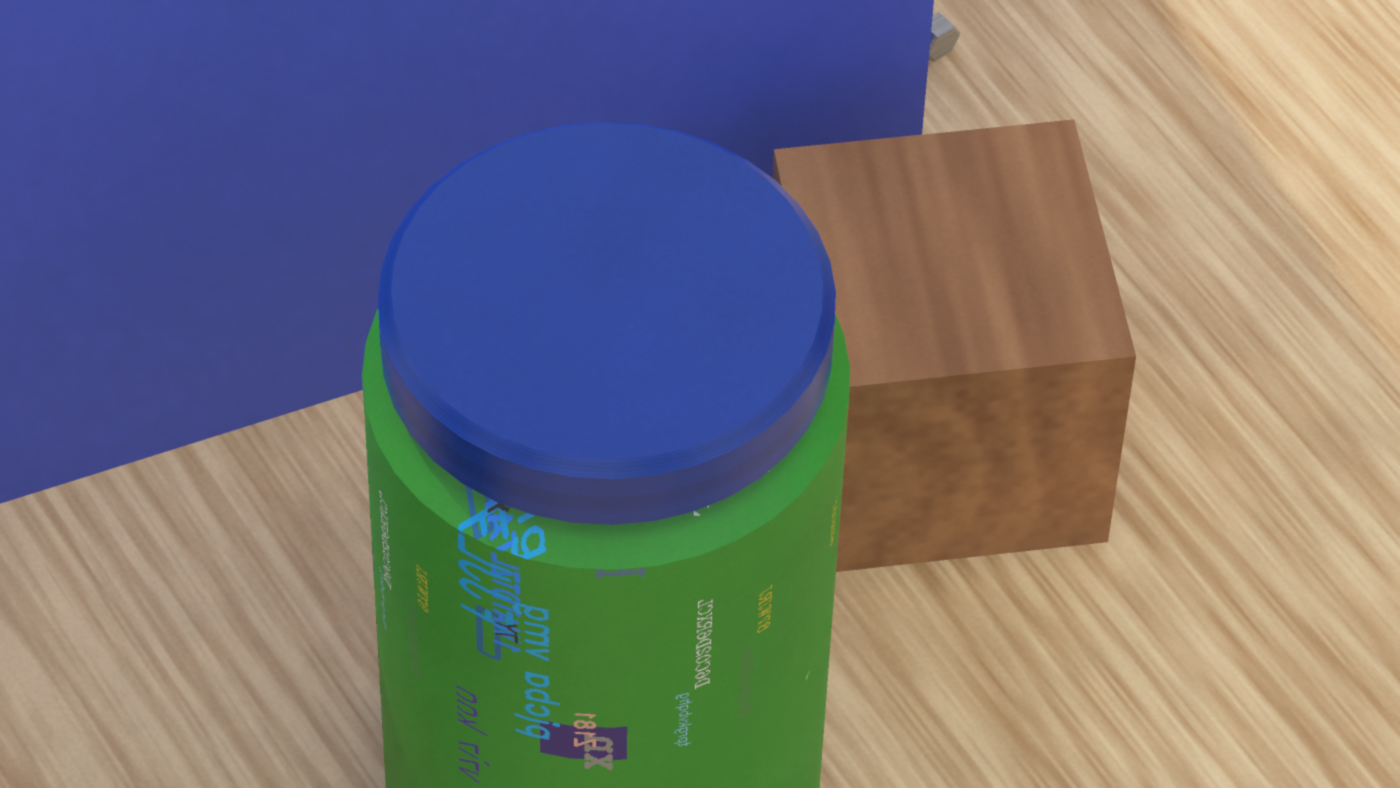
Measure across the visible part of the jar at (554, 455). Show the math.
Actual size ≈ 7.1 cm
Opposite edges: (367, 455), (844, 455)
Size in the image = 844 − 367 = 477 px
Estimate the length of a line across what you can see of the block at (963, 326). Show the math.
Actual size ≈ 7.6 cm
Opposite edges: (933, 133), (1000, 553)
Size in the image = √((1000 − 933)² + (553 − 133)²) = 425 px
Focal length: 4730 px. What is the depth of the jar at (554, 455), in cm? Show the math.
Depth = focal length × actual size / size in the image = 4730 × 7.1 / 477 = 70.4 cm
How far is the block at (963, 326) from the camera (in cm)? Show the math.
Depth = focal length × actual size / size in the image = 4730 × 7.6 / 425 = 84.6 cm
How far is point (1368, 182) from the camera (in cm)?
90.3
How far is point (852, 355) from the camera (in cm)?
80.5
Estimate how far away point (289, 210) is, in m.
0.820
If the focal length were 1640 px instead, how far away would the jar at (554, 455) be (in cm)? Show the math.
Depth = focal length × actual size / size in the image = 1640 × 7.1 / 477 = 24.4 cm
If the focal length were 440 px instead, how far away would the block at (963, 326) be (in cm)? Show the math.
Depth = focal length × actual size / size in the image = 440 × 7.6 / 425 = 7.9 cm
